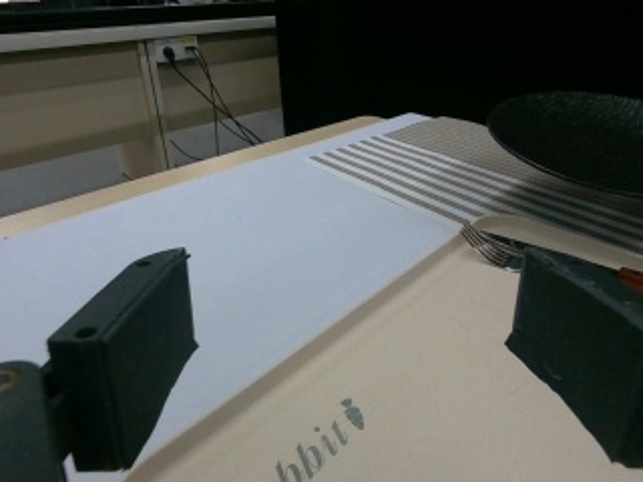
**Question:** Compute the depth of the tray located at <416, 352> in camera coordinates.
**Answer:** Somewhere near 26.6 cm.

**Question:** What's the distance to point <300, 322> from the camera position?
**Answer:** Maybe 29.3 cm.

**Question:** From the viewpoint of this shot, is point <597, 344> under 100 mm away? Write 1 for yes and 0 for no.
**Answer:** 1

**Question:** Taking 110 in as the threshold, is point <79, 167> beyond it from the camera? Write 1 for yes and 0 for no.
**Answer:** 0

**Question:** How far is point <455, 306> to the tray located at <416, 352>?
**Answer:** Looks like 5.7 cm.

